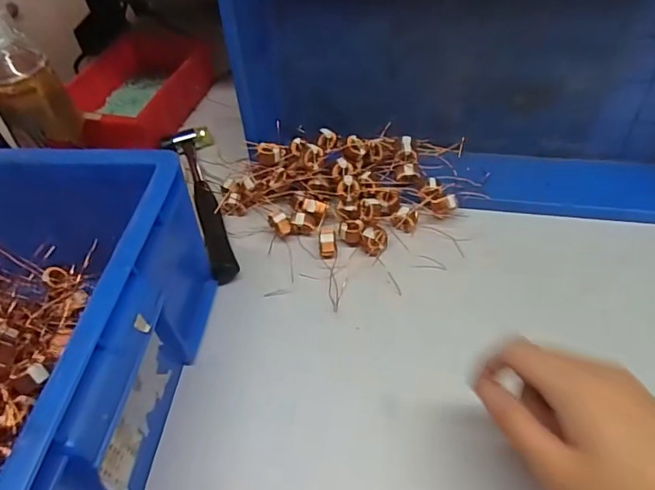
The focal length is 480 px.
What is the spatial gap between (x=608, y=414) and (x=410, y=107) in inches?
14.07

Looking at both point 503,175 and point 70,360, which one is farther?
point 503,175

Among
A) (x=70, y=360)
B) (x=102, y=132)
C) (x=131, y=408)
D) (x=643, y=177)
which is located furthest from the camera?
(x=102, y=132)

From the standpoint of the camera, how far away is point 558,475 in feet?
0.745

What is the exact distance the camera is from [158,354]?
1.122 ft

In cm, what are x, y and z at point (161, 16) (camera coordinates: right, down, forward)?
(-29.9, -41.2, 85.7)

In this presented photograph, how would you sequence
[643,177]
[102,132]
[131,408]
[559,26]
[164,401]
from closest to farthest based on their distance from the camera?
1. [131,408]
2. [164,401]
3. [559,26]
4. [643,177]
5. [102,132]

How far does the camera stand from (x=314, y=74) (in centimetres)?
49.9

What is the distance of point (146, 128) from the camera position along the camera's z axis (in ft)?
1.847

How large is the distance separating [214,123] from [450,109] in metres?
0.321

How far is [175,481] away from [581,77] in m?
0.479

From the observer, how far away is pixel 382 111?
1.772 ft

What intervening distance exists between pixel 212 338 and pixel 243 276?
6.6cm

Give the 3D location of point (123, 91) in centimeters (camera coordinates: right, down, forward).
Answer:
(-27.6, -20.8, 64.3)

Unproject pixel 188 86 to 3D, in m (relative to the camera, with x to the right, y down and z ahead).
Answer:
(-0.172, -0.198, 0.592)

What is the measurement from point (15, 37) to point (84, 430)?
1.241 ft

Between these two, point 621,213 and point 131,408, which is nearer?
point 131,408

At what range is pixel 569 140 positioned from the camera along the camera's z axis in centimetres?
48.0

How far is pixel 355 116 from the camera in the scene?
534 mm

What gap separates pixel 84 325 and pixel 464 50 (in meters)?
0.406

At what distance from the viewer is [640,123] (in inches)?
17.93

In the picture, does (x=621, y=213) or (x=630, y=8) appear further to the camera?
(x=621, y=213)

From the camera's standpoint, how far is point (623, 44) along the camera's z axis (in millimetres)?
409
